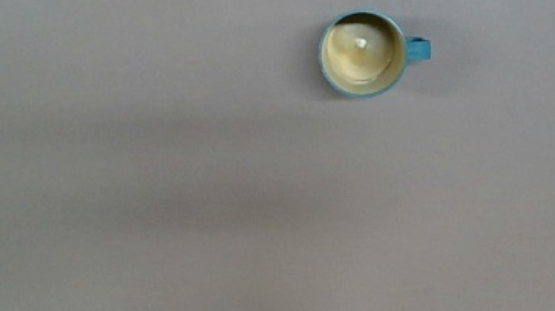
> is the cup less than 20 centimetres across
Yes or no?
Yes.
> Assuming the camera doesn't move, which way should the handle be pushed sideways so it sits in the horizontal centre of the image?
Left.
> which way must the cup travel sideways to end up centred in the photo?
Left.
